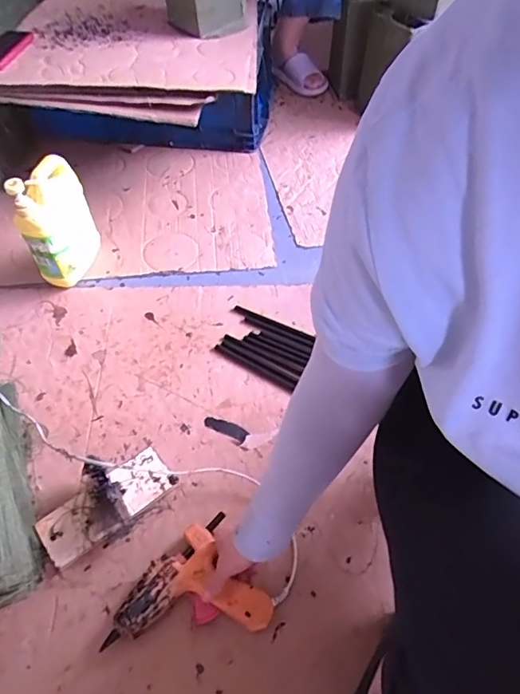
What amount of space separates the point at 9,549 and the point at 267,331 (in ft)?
1.753

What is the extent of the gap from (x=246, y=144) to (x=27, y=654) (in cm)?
115.4

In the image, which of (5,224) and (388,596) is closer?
(388,596)

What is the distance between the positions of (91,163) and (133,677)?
1072 mm

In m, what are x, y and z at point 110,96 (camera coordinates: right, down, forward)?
(-0.300, -0.503, 0.970)

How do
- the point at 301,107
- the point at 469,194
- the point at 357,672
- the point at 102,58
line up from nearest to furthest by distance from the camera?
the point at 469,194 < the point at 357,672 < the point at 102,58 < the point at 301,107

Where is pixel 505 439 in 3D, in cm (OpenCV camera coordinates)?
(15.5, 5.8, 30.6)

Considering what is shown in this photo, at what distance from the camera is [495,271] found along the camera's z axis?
0.791 feet

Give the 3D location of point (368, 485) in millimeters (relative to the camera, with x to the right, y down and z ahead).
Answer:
(167, 214, 748)

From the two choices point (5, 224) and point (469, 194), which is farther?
point (5, 224)

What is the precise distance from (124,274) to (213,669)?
71.5 cm

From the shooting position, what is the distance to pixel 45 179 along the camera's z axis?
33.11 inches

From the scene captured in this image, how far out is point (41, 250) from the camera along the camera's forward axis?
87.7 centimetres

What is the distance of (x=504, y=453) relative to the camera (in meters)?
0.309

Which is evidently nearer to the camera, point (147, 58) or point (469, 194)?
point (469, 194)

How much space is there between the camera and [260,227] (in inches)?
42.86

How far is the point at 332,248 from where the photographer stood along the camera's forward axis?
321 millimetres

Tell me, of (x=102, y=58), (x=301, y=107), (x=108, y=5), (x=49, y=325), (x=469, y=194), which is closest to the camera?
(x=469, y=194)

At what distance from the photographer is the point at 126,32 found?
117.6 cm

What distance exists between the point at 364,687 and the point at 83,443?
524 millimetres

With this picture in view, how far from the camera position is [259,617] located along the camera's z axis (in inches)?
24.74

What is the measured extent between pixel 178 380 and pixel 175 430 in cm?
9.8

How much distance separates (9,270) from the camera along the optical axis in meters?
0.997
